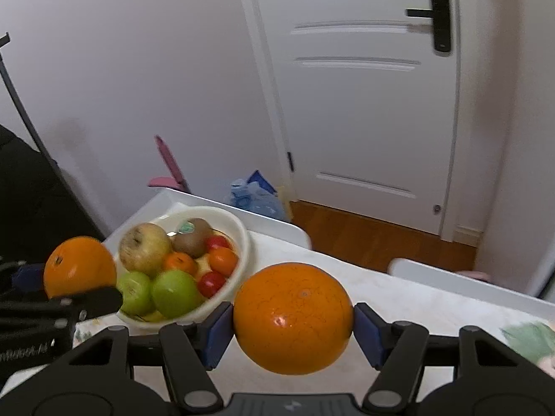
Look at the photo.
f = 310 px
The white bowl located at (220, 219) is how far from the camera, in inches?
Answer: 16.4 inches.
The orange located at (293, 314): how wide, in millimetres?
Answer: 51 millimetres.
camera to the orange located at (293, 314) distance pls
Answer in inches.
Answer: 4.8 inches.
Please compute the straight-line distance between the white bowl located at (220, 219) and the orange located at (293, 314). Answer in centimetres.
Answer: 31.7 centimetres.
